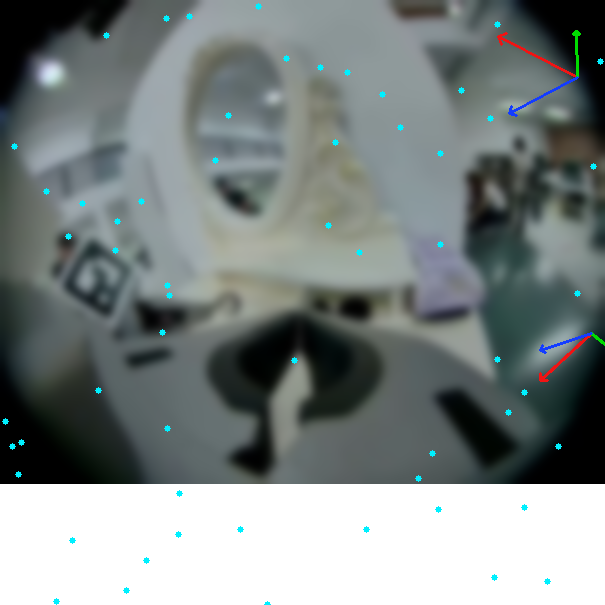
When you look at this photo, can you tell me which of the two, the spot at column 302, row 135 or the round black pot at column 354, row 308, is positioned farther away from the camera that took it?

spot at column 302, row 135

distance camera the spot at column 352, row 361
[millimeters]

49

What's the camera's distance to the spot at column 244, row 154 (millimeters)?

4014

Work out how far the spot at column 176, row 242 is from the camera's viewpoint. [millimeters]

1059

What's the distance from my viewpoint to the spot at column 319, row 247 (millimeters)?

310

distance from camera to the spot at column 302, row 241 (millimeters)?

353

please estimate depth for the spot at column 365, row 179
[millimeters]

224

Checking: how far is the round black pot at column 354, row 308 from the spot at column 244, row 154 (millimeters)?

5146

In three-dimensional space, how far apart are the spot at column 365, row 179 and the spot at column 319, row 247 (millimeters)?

167

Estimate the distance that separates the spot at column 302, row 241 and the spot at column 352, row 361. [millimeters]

309

